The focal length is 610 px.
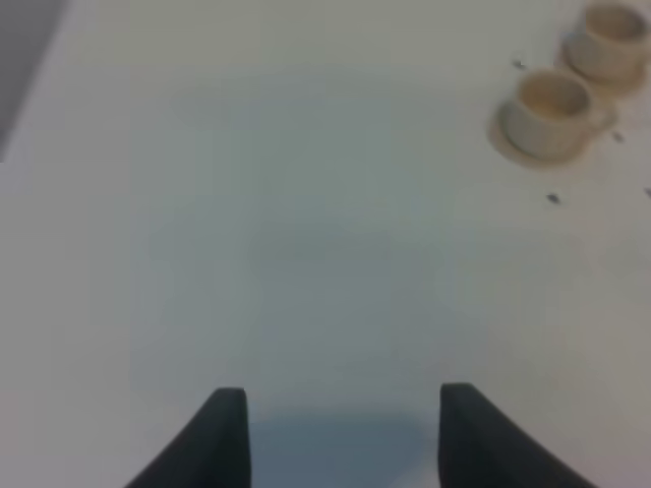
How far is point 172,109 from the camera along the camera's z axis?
0.376 m

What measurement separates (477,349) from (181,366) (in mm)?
135

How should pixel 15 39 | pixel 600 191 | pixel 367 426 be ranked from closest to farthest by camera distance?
pixel 367 426
pixel 600 191
pixel 15 39

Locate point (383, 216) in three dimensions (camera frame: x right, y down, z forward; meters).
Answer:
(0.028, -0.017, 0.323)

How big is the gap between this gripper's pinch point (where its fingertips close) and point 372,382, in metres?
0.155

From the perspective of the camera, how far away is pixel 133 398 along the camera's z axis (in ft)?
0.909

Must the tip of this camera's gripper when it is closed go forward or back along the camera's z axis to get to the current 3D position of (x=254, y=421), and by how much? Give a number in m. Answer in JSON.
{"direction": "forward", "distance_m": 0.145}

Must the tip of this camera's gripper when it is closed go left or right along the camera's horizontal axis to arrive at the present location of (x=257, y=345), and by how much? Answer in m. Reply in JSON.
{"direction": "left", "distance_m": 0.037}

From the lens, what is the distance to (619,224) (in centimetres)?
31.6

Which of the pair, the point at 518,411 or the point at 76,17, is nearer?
the point at 518,411

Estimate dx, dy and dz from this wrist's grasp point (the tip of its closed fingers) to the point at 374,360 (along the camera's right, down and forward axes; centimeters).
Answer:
(1.6, 2.1, 15.6)

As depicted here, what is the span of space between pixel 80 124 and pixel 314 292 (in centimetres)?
18.8

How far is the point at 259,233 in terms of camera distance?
32.0 cm

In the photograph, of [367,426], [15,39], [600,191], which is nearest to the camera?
[367,426]

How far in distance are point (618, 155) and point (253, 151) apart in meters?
0.203

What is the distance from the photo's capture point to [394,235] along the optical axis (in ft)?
1.036

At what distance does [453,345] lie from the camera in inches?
11.13

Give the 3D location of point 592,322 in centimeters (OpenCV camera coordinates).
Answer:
(12.0, 3.5, 28.7)

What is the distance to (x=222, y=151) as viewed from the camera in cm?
35.4

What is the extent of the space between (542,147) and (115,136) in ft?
0.801

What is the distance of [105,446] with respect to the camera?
0.267 m

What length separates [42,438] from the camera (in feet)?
0.888

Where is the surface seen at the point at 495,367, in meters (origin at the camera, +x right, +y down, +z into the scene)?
(0.074, 0.053, 0.277)

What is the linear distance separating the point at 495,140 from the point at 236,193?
0.149 metres

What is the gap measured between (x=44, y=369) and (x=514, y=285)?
0.735 feet

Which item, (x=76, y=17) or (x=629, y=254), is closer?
(x=629, y=254)

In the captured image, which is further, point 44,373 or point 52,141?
point 52,141
